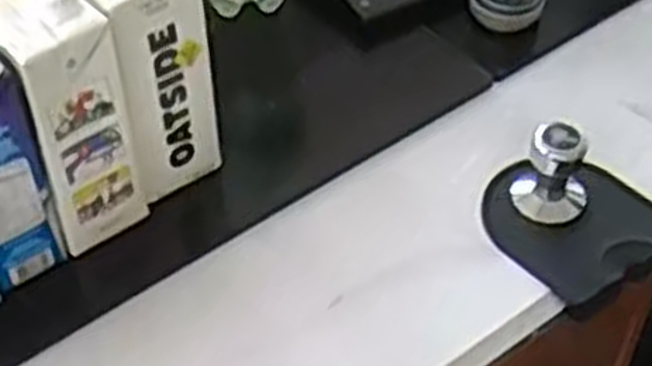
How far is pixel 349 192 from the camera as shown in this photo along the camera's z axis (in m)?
0.873

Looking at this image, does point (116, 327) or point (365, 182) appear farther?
point (365, 182)

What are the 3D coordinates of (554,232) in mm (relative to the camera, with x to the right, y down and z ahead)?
(181, 40, 859)

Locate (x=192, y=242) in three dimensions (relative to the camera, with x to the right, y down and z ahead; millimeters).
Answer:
(-115, 52, 915)

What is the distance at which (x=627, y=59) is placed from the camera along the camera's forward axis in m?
1.158

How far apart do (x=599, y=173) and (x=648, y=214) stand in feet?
0.187

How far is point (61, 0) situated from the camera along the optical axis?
72.1 centimetres

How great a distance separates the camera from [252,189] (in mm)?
1169

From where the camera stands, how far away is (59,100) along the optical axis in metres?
0.738

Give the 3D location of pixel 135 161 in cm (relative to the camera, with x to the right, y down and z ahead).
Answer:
(-14.7, -1.7, 82.4)

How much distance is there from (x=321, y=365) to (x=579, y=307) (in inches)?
7.83

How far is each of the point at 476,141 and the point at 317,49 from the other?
0.706ft

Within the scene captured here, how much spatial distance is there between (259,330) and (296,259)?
0.065 m

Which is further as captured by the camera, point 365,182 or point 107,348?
point 365,182

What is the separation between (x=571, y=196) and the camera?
0.859 meters

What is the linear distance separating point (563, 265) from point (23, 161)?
41.5 cm

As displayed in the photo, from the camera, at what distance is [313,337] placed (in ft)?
2.613

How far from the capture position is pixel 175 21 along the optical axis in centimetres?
77.5

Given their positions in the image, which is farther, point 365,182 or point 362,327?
point 365,182

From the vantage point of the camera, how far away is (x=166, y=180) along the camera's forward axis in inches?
33.85

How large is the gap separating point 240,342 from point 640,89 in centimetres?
57.6
